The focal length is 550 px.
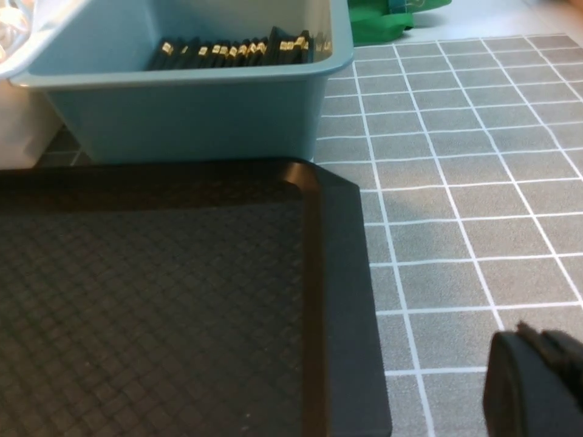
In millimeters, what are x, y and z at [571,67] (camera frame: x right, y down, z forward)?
(290, -157, 561)

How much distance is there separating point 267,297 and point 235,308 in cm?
1.9

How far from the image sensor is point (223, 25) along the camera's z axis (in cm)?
61.6

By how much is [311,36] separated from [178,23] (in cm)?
14.6

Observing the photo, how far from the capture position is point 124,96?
382 millimetres

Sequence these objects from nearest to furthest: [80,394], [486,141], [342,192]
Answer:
[80,394] < [342,192] < [486,141]

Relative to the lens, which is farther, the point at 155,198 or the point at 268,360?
the point at 155,198

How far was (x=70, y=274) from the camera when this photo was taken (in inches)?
13.55

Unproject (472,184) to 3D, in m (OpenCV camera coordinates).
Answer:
(0.138, -0.026, 0.413)

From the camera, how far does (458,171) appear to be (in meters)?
0.427

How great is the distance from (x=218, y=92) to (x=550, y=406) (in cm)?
32.3

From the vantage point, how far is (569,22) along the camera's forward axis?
26.08 inches

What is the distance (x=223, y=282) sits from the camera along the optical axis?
1.081ft

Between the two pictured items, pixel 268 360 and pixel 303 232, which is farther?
pixel 303 232

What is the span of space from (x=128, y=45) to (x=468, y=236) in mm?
373

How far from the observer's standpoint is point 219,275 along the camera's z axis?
33.5cm

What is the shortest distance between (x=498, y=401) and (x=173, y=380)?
0.214m

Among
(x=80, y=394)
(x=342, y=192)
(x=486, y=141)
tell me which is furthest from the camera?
(x=486, y=141)

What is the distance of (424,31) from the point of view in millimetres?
661

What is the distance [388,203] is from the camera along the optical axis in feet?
1.315

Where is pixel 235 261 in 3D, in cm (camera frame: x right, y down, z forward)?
(-3.4, 2.7, 34.4)

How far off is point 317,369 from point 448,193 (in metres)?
0.192
